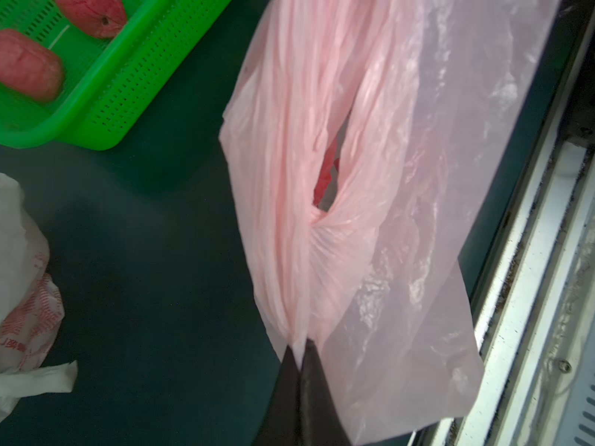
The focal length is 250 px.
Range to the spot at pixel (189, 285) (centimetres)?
Roughly 28.9 centimetres from the viewpoint.
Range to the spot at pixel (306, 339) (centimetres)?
Roughly 9.1 centimetres from the viewpoint.
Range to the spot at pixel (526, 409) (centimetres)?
Roughly 22.9 centimetres from the viewpoint.
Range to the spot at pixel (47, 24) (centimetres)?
Roughly 35.0 centimetres from the viewpoint.
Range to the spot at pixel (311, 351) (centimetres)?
Roughly 8.6 centimetres from the viewpoint.
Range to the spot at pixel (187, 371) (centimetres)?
Roughly 27.5 centimetres from the viewpoint.
